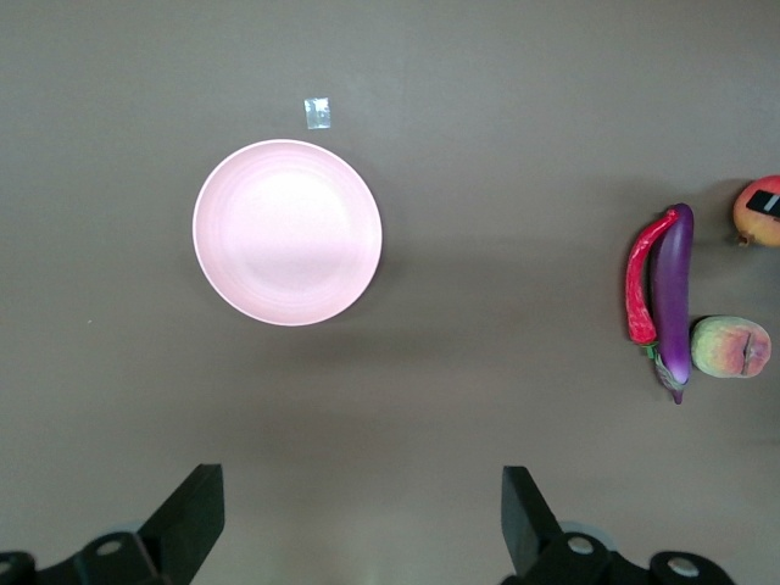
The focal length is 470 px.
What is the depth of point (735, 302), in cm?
57.7
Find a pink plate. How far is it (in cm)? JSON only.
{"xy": [288, 233], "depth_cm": 52.1}
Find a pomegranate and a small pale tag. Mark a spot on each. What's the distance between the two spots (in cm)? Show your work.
Pomegranate: at (746, 222), depth ≈ 52.9 cm
Small pale tag: at (317, 111), depth ≈ 49.6 cm
Difference across the image ≈ 49.1 cm
Depth difference = 52.9 − 49.6 = 3.3 cm
Distance = √(difference across the image² + depth difference²) = √(49.1² + 3.3²) = 49.2 cm
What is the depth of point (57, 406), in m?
0.564
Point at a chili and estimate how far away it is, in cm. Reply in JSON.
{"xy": [639, 285], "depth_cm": 55.1}
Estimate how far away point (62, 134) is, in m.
0.488
